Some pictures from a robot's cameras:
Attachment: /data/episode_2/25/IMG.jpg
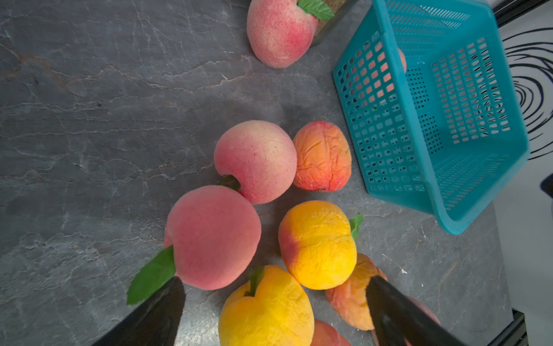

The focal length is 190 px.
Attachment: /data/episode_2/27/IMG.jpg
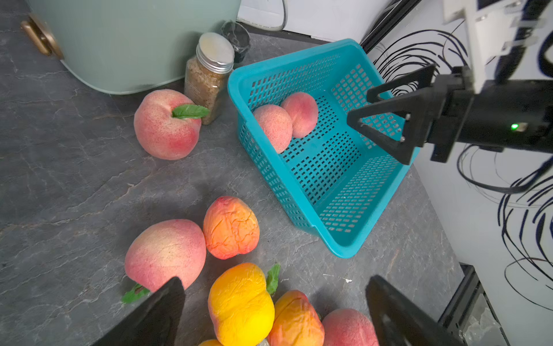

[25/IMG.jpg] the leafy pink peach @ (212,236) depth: 12.4 cm
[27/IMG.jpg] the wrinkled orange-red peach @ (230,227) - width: 6.5 cm
